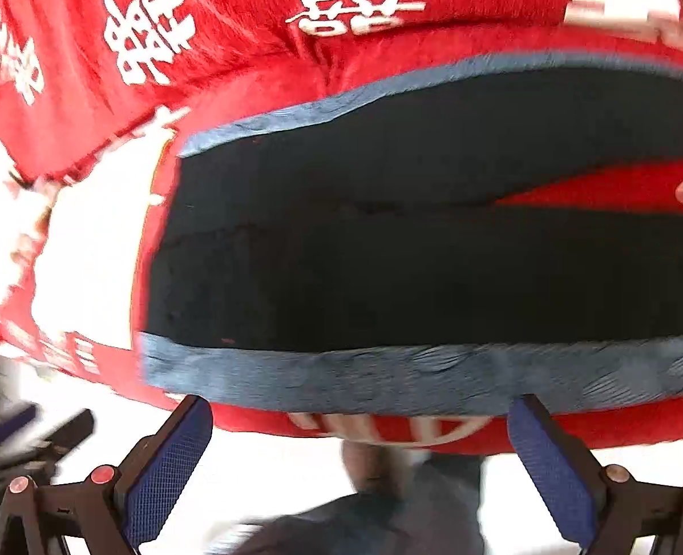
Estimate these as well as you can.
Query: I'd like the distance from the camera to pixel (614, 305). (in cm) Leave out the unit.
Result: 21.2
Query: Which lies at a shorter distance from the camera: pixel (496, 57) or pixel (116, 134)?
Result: pixel (496, 57)
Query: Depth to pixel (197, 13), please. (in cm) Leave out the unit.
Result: 35.6
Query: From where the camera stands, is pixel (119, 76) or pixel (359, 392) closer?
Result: pixel (359, 392)
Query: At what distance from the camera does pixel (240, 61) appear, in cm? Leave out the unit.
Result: 43.8
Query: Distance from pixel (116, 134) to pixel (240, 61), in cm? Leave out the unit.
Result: 34.4
